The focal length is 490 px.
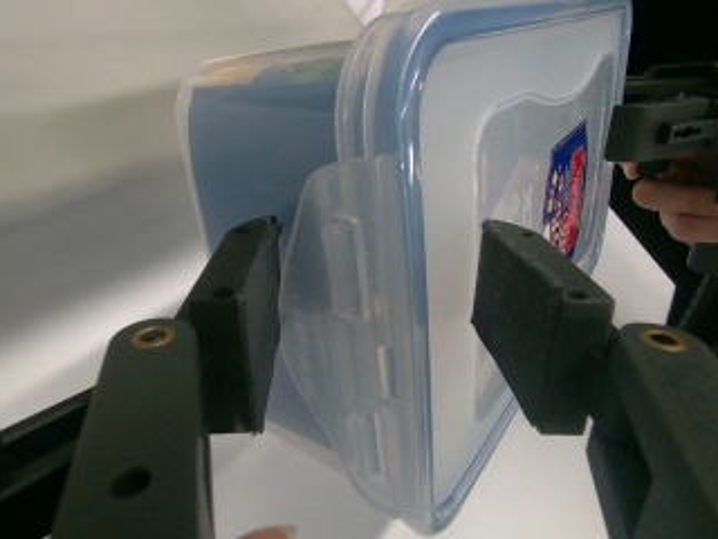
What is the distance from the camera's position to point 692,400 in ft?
0.204

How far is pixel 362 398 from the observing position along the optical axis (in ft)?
0.419

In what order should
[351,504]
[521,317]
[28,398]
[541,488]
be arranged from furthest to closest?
1. [541,488]
2. [351,504]
3. [28,398]
4. [521,317]

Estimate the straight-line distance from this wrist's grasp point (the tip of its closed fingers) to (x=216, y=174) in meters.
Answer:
0.061

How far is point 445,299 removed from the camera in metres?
0.129

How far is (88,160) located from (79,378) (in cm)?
8.9

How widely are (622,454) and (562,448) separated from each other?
0.829 ft

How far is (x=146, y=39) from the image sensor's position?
0.243m

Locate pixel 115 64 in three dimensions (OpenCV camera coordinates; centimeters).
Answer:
(-11.4, -9.6, 22.4)

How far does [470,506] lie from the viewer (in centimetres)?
23.4

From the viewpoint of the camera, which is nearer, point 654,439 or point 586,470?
point 654,439

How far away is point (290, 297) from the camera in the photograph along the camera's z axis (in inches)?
5.06

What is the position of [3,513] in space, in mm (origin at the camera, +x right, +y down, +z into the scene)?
(-45, 31, 60)

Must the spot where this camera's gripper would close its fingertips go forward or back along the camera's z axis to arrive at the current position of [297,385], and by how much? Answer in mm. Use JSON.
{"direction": "forward", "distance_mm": 35}

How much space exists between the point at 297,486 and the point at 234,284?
137 millimetres

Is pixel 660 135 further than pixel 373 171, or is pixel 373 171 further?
pixel 660 135

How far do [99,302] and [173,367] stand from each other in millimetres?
134

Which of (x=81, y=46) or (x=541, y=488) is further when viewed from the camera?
(x=541, y=488)

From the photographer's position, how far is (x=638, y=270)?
19.76 inches

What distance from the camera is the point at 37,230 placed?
179mm

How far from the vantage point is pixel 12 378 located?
15.3 centimetres

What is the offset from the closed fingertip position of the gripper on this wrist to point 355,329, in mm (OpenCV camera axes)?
(-8, 12, 5)

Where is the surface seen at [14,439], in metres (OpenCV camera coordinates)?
(-0.047, 0.023, 0.065)

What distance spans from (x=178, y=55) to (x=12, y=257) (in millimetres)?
138

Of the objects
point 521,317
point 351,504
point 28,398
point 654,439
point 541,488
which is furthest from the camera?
point 541,488

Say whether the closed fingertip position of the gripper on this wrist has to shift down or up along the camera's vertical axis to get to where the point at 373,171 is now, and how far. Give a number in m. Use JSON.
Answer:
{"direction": "up", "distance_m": 0.022}
